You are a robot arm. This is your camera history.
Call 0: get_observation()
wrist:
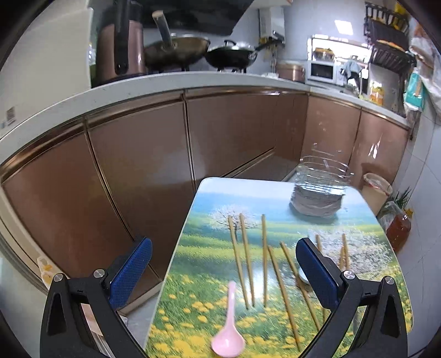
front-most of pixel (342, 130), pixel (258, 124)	Pixel (258, 124).
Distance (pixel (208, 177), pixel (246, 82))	373 mm.
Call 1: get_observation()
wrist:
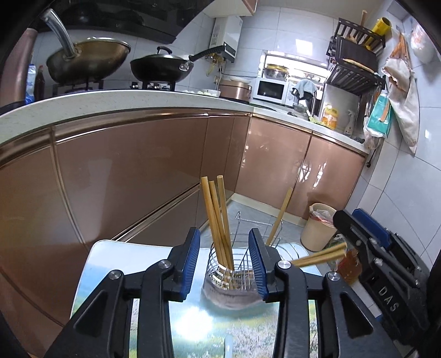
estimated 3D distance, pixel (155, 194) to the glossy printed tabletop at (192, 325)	399 mm.
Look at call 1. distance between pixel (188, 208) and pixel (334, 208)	1035 mm.
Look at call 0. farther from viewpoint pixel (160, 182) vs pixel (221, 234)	Pixel (160, 182).
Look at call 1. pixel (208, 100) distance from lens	566 mm.
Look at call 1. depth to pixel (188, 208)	751 mm.
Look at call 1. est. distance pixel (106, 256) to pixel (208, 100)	590 mm.
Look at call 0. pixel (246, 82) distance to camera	522 mm.
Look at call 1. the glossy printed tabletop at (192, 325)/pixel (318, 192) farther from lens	Pixel (318, 192).
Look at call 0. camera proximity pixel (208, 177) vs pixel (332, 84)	Pixel (208, 177).
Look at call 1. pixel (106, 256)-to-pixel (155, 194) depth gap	210 mm.
